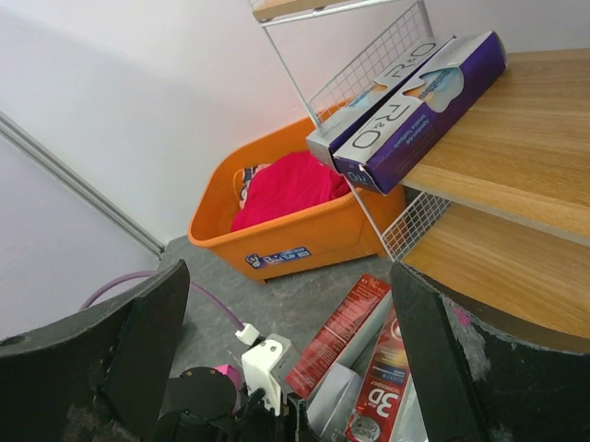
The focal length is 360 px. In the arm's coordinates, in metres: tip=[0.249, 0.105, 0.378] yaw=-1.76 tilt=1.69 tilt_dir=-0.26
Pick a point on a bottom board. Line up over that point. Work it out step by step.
Bottom board: at (502, 267)
Going straight down, the gripper lands at: (390, 379)
Error right in the image ~ 0.112 m
Error up in the image ~ 0.212 m
Image right, in the arm's axes = (cos(yaw), sin(yaw)) = (cos(-1.76), sin(-1.76)) = (-0.188, -0.982)
Image up, in the arm's axes = (-sin(yaw), cos(yaw)) = (0.982, -0.188)
Move = error right * image right + error up * image up = 0.112 * (-0.188, -0.982) + 0.212 * (0.982, -0.188) = (0.187, -0.150) m
Goal = tip + move = (0.249, 0.105) + (0.187, -0.150) = (0.436, -0.045) m
Length of the move = sqrt(0.187**2 + (-0.150)**2) = 0.240 m
Lined up already (within 0.02 m)? 0.240 >= 0.02, so no
